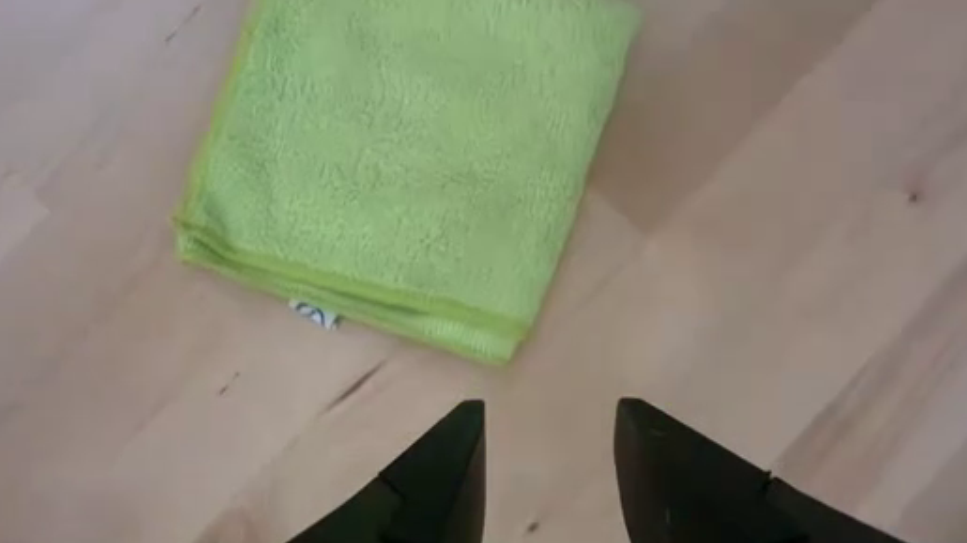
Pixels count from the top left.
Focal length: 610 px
**If the robot picked up the green towel at (x=387, y=185), which way would it have to carry it in the image to reach the small white tag at (x=323, y=318), down or up?**
down

**Hey, are your fingertips off to the right of the green towel at (x=387, y=185)? Yes or no?**
yes

**Is the small white tag at (x=323, y=318) left of the claw? Yes or no?**
yes

